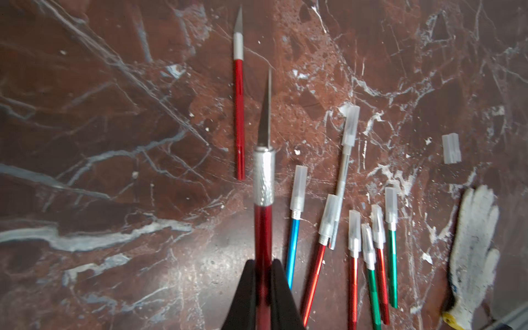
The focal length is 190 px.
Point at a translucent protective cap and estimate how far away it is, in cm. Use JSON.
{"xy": [301, 170], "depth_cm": 17.3}
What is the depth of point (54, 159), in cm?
11.8
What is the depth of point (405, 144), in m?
0.24
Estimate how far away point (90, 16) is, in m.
0.12
